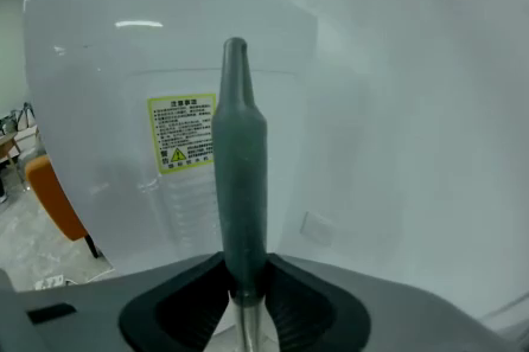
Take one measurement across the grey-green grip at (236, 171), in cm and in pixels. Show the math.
Physical size ≈ 2.2 cm
Endpoints: (215, 171), (267, 171)
Size in the image = 267 - 215 = 52 px
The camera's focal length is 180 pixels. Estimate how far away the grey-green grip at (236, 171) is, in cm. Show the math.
Depth = focal length × physical size / size in the image = 180 × 2.2 / 52 = 7.6 cm
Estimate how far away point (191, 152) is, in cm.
16.6
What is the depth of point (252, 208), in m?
0.077
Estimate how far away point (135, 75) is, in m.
0.112
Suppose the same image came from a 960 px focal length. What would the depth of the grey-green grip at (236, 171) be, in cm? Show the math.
Depth = focal length × physical size / size in the image = 960 × 2.2 / 52 = 40.6 cm
